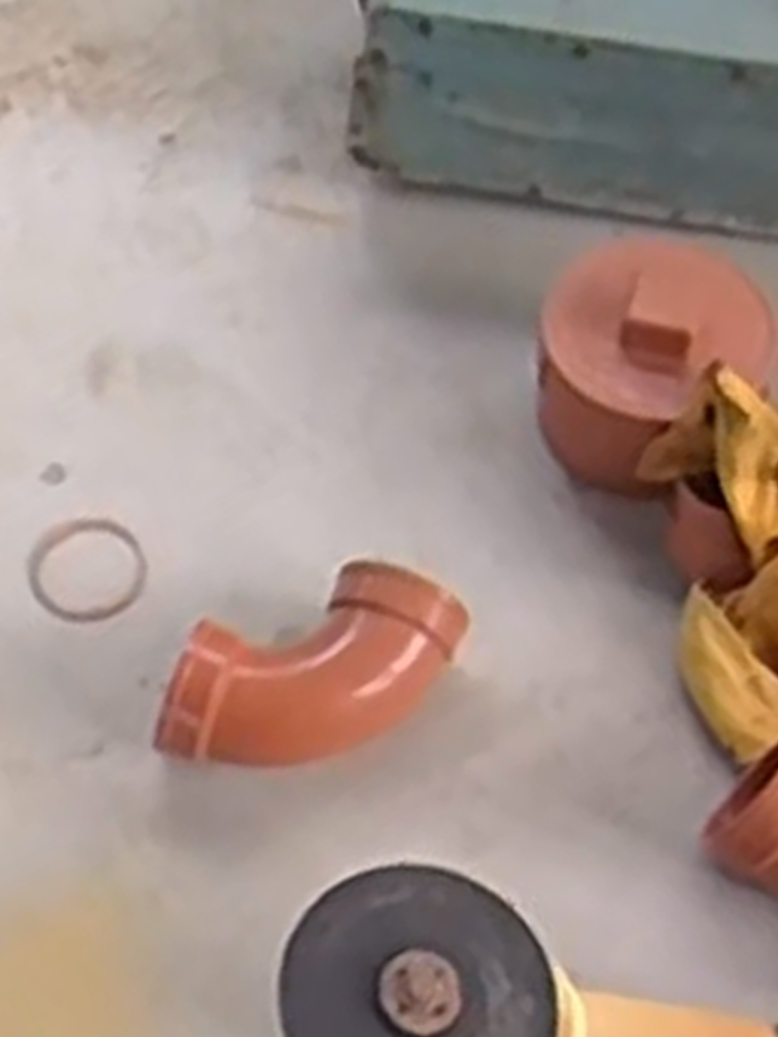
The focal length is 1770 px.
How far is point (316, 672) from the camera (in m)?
0.78
